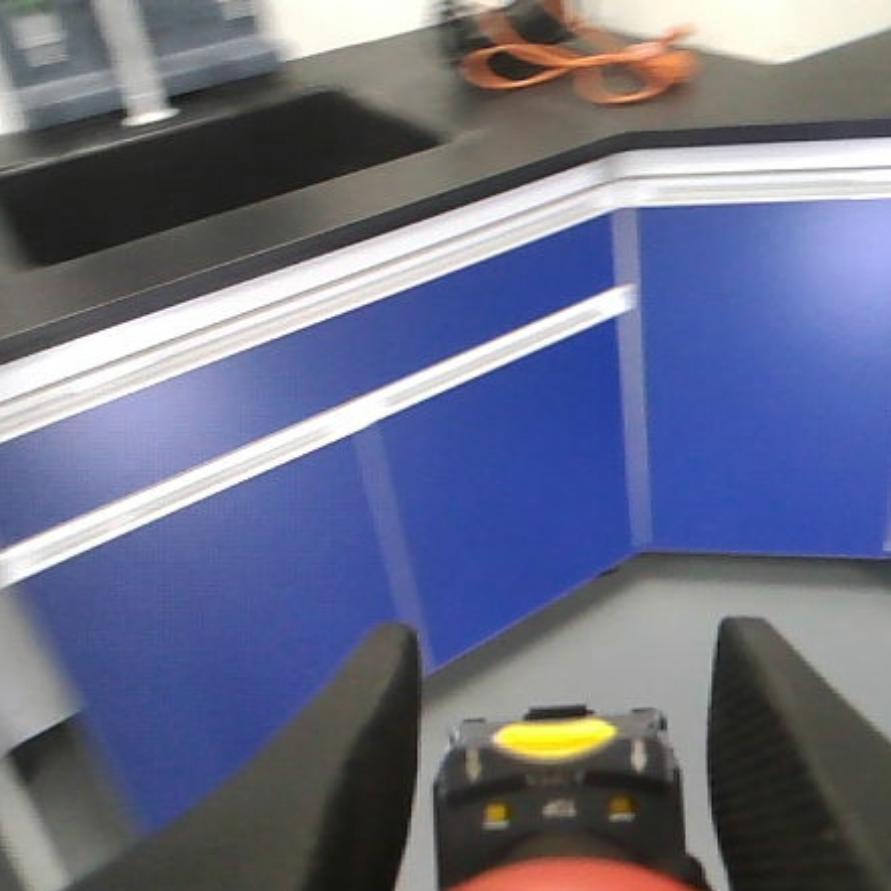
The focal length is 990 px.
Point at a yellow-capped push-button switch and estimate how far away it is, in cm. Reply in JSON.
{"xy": [549, 740], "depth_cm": 11.8}
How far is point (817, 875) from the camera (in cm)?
8.3
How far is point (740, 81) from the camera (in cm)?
128.7
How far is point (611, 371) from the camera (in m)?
1.374
